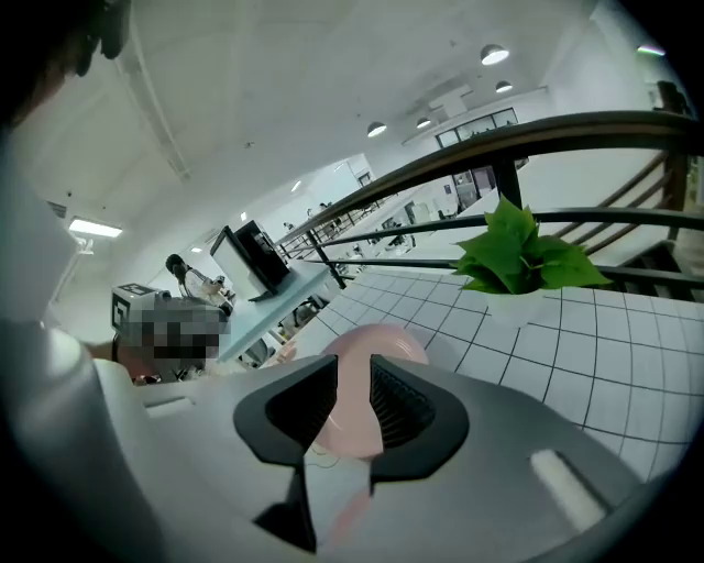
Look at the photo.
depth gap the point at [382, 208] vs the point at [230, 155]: 255 centimetres
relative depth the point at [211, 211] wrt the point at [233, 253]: 205 centimetres
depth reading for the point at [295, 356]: 43 centimetres
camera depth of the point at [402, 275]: 51 centimetres
